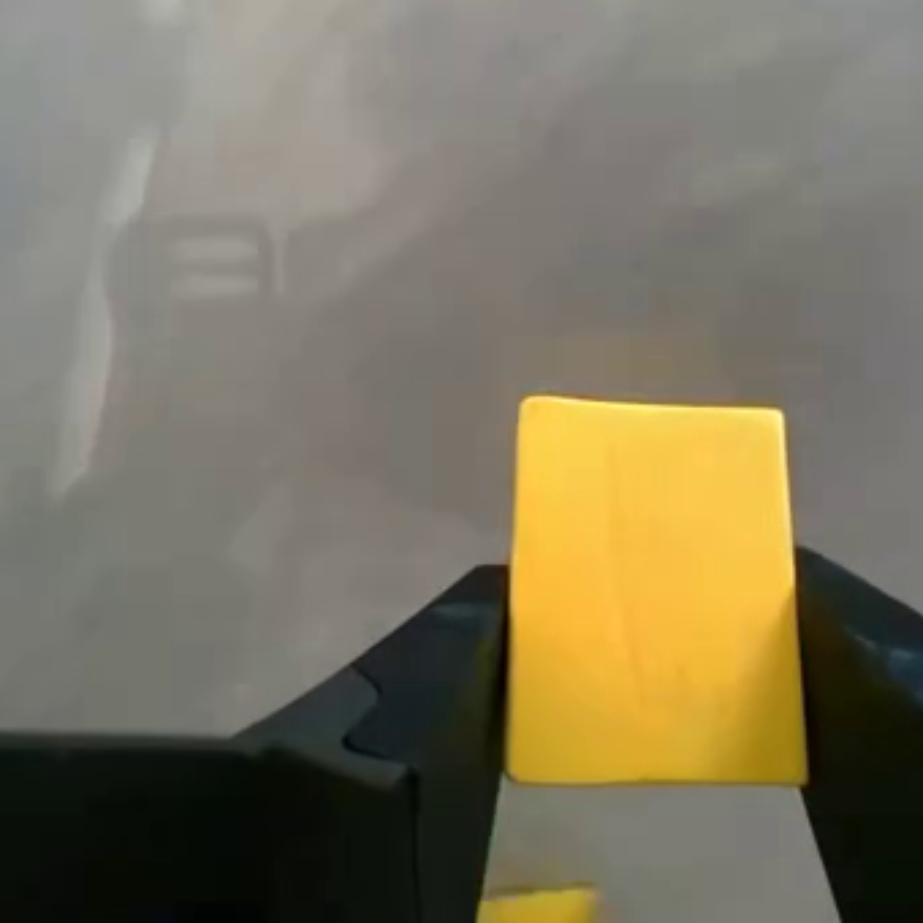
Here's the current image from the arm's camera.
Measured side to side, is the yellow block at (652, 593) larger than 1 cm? yes
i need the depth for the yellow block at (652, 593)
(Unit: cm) 8.8 cm
